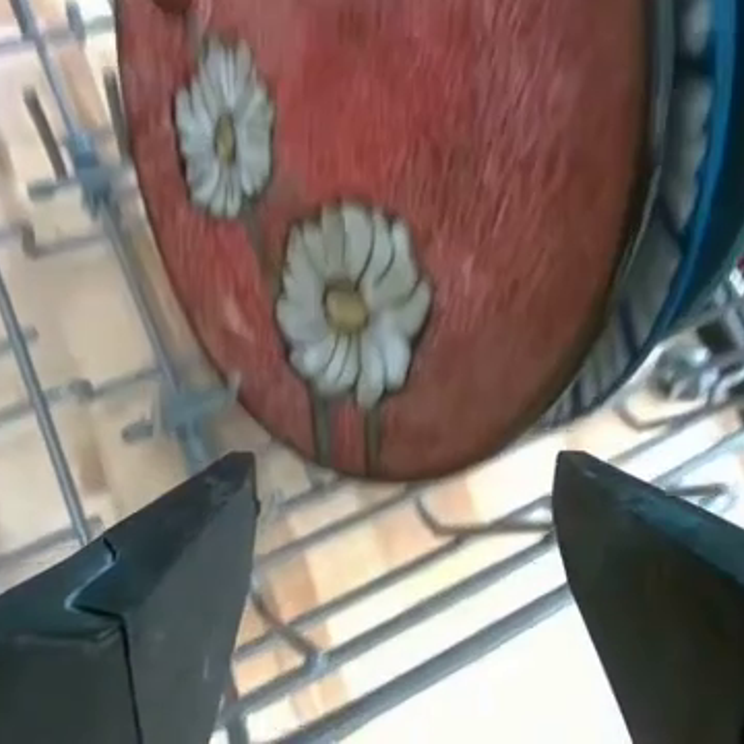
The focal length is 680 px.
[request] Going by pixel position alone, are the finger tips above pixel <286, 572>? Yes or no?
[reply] Yes
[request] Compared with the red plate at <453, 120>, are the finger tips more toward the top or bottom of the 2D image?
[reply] Bottom
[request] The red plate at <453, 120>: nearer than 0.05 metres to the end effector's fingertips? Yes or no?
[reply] No
